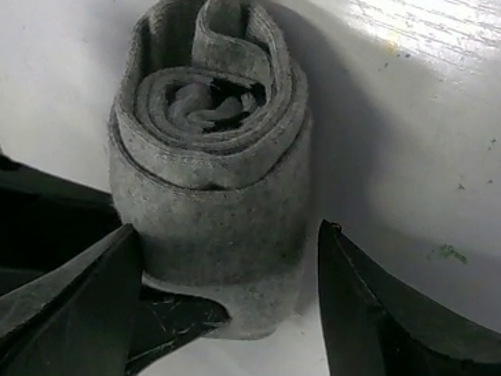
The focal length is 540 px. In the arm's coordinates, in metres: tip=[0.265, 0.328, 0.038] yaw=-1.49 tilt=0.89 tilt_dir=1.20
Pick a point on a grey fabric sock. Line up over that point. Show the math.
Grey fabric sock: at (211, 115)
Spot straight below the gripper: (228, 237)
Error right in the picture ≈ -0.005 m
Error up in the picture ≈ 0.035 m
Picture right, in the arm's axes = (cos(yaw), sin(yaw)) = (cos(-1.49), sin(-1.49)) = (0.081, -0.997)
Picture up, in the arm's axes = (-sin(yaw), cos(yaw)) = (0.997, 0.081)
Move = error right · picture right + error up · picture up = -0.005 · (0.081, -0.997) + 0.035 · (0.997, 0.081) = (0.034, 0.008) m
Goal = tip + move = (0.265, 0.328) + (0.034, 0.008) = (0.299, 0.336) m
Length of the move = √(0.034² + 0.008²) = 0.035 m
Already lined up (within 0.02 m)? 0.035 ≥ 0.02, so no
